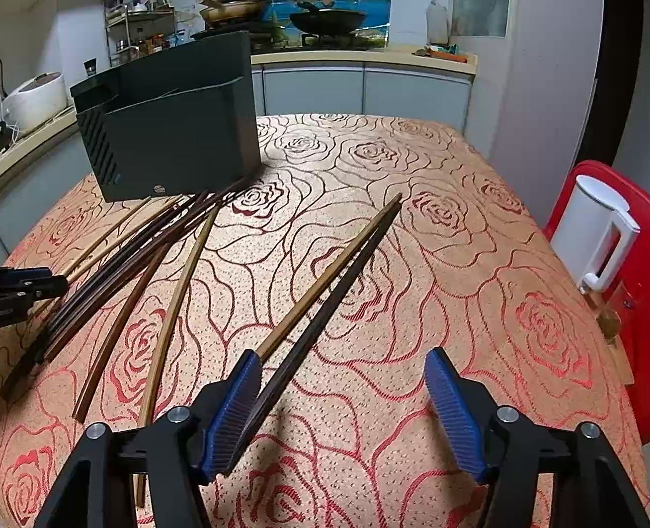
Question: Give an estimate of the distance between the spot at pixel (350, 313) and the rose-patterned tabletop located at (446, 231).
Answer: 12.1 centimeters

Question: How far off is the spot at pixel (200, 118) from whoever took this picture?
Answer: 24.8 centimeters

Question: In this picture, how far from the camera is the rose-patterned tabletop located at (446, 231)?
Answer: 24.5 centimeters

